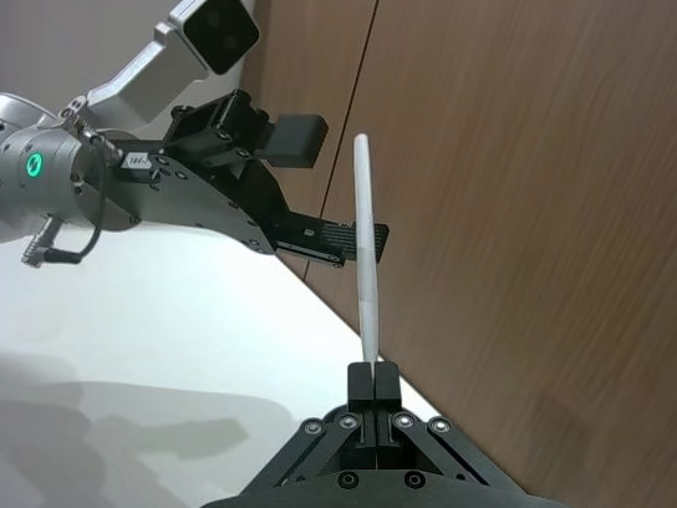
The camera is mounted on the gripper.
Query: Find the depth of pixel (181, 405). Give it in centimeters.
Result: The camera is 46 cm from pixel (181, 405).
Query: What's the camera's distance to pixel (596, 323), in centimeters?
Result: Somewhere near 42 cm.
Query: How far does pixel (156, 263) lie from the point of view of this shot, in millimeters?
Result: 704 mm or so.
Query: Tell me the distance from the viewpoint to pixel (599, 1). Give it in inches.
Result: The depth is 17 in.
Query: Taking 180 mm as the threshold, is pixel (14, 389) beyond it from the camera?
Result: yep
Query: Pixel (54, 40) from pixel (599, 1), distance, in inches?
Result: My estimate is 30 in.
